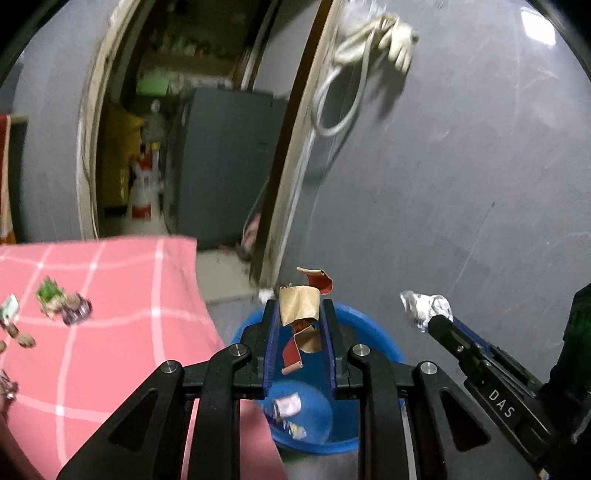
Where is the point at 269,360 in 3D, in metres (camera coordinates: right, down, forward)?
(-0.010, 0.041, 0.074)

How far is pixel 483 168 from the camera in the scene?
38.7 cm

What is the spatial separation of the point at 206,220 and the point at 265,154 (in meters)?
0.455

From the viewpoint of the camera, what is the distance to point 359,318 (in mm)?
383

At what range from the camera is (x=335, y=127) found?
0.672 metres

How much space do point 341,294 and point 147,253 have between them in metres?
0.695

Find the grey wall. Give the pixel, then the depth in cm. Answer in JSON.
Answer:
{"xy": [462, 166], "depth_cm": 43.3}

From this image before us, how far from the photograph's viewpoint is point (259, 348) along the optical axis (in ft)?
0.258

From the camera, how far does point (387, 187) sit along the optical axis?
0.634 metres

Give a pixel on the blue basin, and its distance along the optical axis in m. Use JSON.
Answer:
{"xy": [373, 325], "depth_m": 0.372}

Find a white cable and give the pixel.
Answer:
(364, 64)

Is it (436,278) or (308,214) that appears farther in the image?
(308,214)

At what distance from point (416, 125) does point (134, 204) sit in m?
1.607

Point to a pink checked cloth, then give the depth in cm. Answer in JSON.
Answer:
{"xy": [111, 314], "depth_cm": 16.7}

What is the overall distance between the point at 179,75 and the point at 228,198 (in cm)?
125.0

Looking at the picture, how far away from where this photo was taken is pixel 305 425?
400 millimetres

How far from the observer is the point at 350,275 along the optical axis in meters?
0.784

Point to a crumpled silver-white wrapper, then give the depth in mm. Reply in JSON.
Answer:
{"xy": [425, 307], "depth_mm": 150}

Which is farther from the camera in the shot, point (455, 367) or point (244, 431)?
point (455, 367)

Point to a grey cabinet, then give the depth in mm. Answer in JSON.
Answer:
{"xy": [229, 163], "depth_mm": 992}

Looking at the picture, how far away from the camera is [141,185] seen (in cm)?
118.9

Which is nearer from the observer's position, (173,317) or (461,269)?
(173,317)

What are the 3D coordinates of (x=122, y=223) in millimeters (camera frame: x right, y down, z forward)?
(-1168, -170, 1174)
